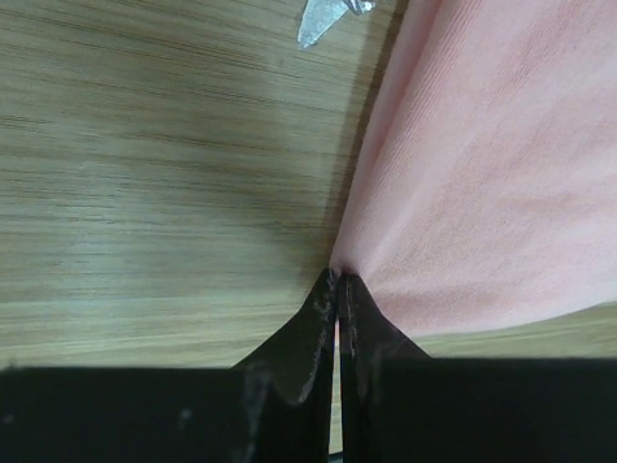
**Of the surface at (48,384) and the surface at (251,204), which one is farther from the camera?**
surface at (251,204)

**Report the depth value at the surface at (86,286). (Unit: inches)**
5.0

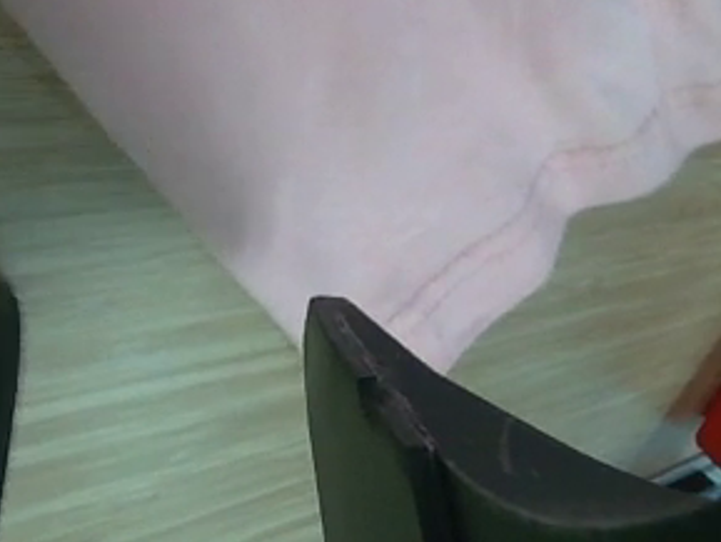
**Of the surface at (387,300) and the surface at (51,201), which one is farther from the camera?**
surface at (387,300)

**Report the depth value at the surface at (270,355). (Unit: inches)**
7.9

